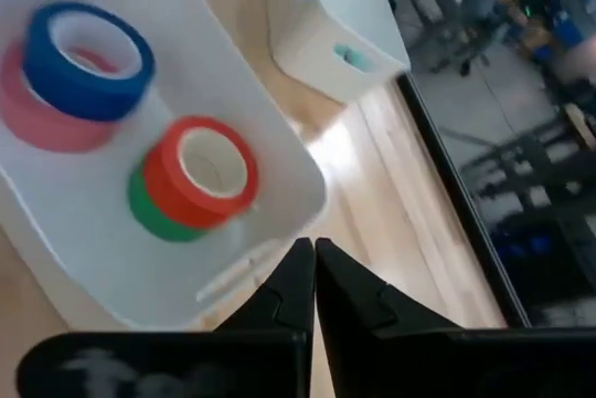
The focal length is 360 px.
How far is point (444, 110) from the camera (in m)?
3.31
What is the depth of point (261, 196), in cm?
23.8
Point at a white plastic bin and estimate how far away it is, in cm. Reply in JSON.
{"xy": [124, 280], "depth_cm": 19.3}
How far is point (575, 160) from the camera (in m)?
2.15
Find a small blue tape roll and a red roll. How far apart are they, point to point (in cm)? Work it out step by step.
Small blue tape roll: pixel (92, 94), depth ≈ 17.8 cm
Red roll: pixel (202, 178), depth ≈ 20.1 cm
Gap in the image plane ≈ 6.4 cm
Depth gap = 20.1 − 17.8 = 2.3 cm
Straight-line distance = √(gap in the image plane² + depth gap²) = √(6.4² + 2.3²) = 6.8 cm
